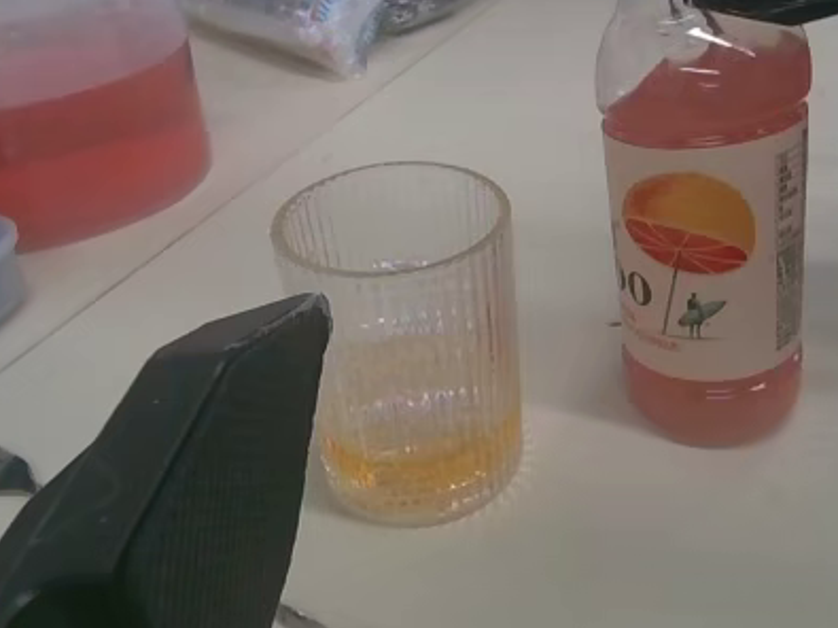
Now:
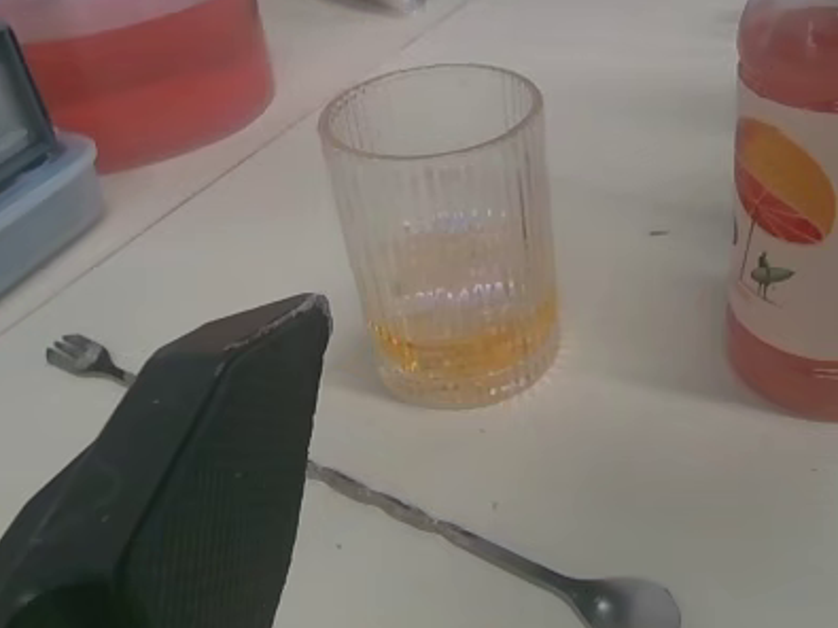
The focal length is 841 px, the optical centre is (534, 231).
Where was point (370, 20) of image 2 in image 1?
[309, 84]
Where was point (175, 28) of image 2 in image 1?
[105, 100]
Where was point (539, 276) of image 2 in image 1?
[504, 384]
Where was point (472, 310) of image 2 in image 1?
[434, 424]
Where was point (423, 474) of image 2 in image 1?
[382, 604]
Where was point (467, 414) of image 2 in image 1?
[428, 532]
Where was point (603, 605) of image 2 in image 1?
out of view
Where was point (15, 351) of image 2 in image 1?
out of view
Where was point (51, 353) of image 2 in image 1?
out of view
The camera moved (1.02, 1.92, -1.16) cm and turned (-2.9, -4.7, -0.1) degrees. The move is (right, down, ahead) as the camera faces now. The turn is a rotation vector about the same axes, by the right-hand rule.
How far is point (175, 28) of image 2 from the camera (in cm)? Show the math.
Same point in image 1: (105, 100)
Lens distortion: small
With the camera's turn undone = (105, 100) rotated by (2.9, 4.7, 0.1) degrees = (186, 61)
Disparity in y = 61 − 28 = 33 px
Pixels from centre = 61 − 231 = -170 px
Depth = (focal length × move down − pixels from centre × move ahead) ÷ disparity = (841 × 1.92 − (-170) × (-1.16)) ÷ 33 = (1614.72 − 197.2) ÷ 33 = 1417.52 ÷ 33 = 43.0 cm
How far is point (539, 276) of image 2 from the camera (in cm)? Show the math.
Same point in image 1: (504, 384)
Lens distortion: small
With the camera's turn undone = (504, 384) rotated by (2.9, 4.7, 0.1) degrees = (573, 340)
Disparity in y = 340 − 276 = 64 px
Pixels from centre = 340 − 231 = 109 px
Depth = (focal length × move down − pixels from centre × move ahead) ÷ disparity = (841 × 1.92 − 109 × (-1.16)) ÷ 64 = (1614.72 − (-126.44)) ÷ 64 = 1741.16 ÷ 64 = 27.2 cm
